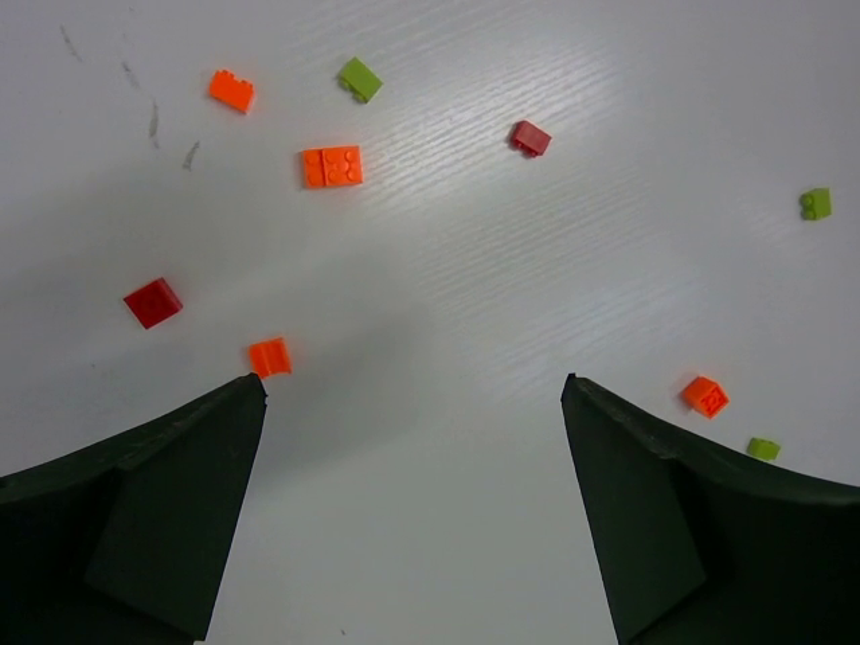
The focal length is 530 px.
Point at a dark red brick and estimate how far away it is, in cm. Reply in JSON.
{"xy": [528, 137], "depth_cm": 24.5}
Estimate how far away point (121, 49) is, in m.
0.205
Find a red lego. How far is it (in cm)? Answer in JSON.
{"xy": [153, 303], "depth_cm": 22.3}
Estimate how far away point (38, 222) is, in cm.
21.3
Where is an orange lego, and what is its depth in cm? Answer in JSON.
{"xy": [269, 358], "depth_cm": 24.3}
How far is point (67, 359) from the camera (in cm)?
22.8
